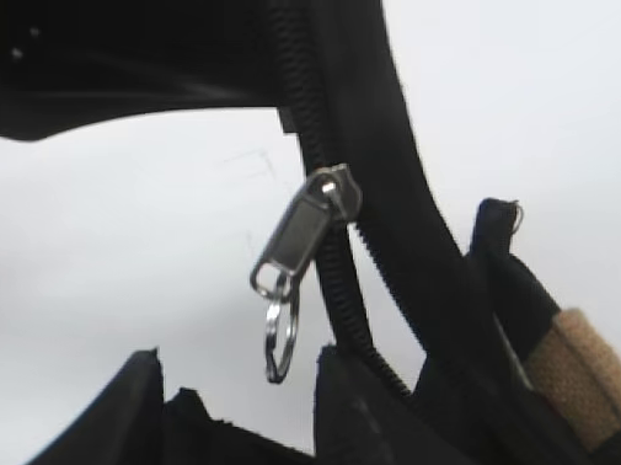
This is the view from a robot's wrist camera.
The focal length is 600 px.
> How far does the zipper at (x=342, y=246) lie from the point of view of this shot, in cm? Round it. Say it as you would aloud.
twelve centimetres
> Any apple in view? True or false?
false
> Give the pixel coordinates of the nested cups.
not visible
